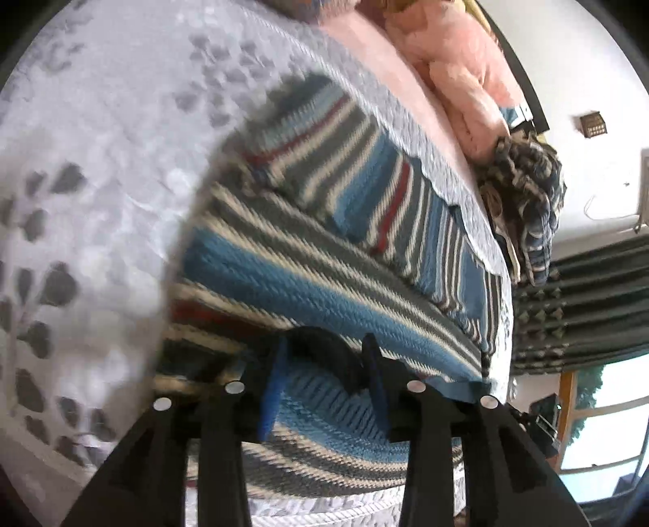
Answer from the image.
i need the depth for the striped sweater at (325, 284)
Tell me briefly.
About 7.0in from the camera.
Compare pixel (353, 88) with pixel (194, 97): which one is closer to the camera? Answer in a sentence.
Pixel (194, 97) is closest.
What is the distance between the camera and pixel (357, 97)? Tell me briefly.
Around 11.2in.
